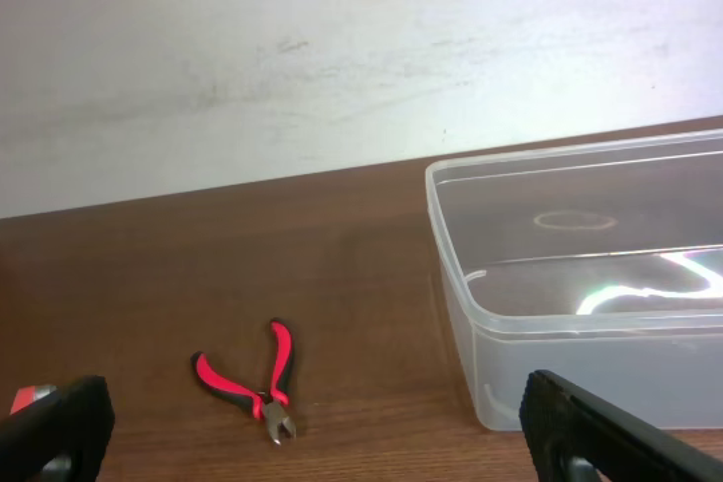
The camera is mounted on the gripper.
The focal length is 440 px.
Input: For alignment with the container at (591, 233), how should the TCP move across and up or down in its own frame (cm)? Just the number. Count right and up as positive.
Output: 22.7, -8.1
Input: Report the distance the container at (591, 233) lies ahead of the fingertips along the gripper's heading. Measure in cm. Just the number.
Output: 25.9
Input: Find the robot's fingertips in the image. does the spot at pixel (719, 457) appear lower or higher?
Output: lower
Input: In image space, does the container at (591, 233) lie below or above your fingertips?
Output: above
